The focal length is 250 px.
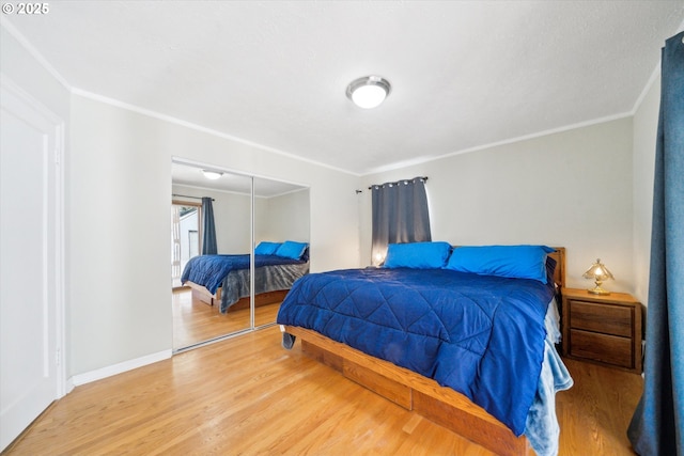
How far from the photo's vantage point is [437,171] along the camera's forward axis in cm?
360

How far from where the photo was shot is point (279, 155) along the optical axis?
3.31 metres

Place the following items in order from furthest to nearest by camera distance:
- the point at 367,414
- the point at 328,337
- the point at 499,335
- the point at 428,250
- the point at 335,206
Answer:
1. the point at 335,206
2. the point at 428,250
3. the point at 328,337
4. the point at 367,414
5. the point at 499,335

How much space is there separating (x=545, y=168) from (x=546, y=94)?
104 cm

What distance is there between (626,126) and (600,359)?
84.2 inches

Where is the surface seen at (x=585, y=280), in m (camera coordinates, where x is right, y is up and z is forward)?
(2.43, -0.52, 2.50)

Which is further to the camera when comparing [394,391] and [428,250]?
[428,250]

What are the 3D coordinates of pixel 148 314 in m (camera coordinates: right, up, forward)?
(-1.72, -0.77, 2.21)

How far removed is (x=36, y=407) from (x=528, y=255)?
3.79 m

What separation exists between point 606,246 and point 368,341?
8.41 ft

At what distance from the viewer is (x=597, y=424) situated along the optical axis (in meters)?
1.43

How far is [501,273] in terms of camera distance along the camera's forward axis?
2373 millimetres

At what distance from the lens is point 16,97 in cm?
139

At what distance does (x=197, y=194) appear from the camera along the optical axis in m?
2.67

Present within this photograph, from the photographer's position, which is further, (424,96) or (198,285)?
(198,285)

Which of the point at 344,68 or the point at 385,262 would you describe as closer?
the point at 344,68

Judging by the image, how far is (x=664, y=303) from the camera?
45.5 inches

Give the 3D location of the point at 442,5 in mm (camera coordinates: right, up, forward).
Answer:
(496, 1091, 1226)

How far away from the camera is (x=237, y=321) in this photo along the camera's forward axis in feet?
9.87

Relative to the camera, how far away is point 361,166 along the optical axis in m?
4.03

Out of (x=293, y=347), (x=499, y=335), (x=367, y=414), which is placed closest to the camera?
(x=499, y=335)

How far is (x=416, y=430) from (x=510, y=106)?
2.59 meters

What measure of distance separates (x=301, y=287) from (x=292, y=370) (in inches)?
26.1
